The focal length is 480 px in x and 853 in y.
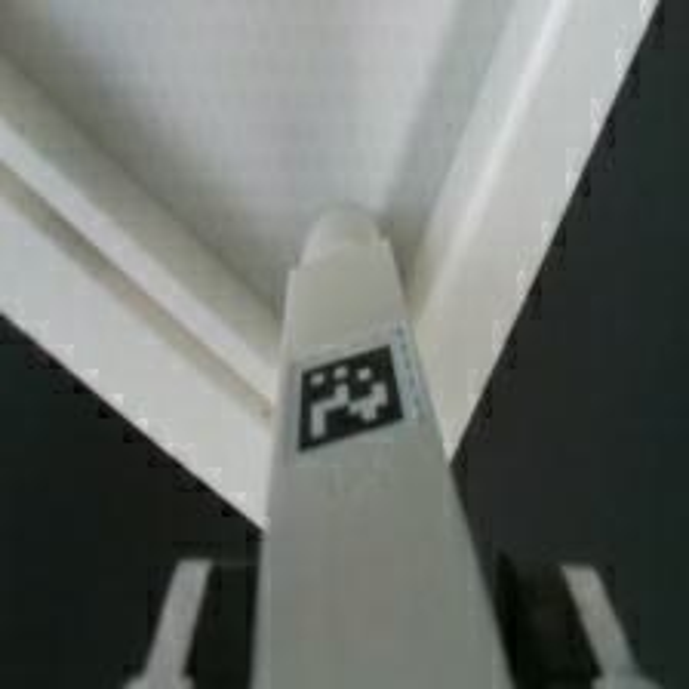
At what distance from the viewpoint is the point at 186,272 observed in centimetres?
14.9

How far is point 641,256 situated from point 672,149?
0.077 feet

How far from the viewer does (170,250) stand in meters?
0.150

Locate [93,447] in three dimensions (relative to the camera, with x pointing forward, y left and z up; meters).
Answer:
(0.188, 0.098, -0.024)

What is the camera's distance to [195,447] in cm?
15.6

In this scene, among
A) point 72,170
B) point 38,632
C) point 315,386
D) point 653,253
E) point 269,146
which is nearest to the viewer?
point 315,386

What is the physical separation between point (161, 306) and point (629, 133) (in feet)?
0.528

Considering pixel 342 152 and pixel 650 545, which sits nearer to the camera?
pixel 342 152

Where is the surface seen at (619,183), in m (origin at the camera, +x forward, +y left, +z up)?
(0.176, -0.097, 0.032)

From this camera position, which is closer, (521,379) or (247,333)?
(247,333)

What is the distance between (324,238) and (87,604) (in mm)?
138

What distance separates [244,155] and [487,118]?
78 mm

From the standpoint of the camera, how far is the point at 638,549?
0.699ft

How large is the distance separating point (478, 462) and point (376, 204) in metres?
0.076

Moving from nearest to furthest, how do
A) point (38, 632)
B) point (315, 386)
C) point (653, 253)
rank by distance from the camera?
point (315, 386), point (653, 253), point (38, 632)

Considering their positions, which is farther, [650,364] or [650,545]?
[650,545]

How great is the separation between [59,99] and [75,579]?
111 mm

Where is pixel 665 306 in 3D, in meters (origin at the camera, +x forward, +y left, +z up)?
(0.188, -0.122, 0.007)

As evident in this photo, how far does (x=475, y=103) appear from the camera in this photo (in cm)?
16.2

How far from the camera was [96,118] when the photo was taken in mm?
157

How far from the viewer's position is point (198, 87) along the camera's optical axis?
15.7 cm

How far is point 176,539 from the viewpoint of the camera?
199 millimetres

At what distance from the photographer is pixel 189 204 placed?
0.539ft
